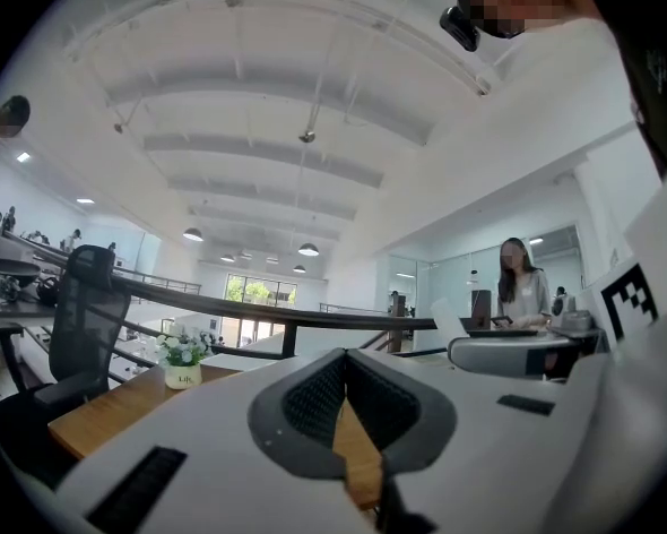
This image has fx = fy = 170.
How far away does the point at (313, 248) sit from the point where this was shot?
4.35 m
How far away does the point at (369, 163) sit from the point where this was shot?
3.17 m
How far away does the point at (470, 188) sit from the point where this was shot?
1.51 m
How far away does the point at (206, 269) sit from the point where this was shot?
5.82 m
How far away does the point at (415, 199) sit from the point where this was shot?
2.46 m
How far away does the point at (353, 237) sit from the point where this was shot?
4.87 m
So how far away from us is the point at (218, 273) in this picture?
5.92 m
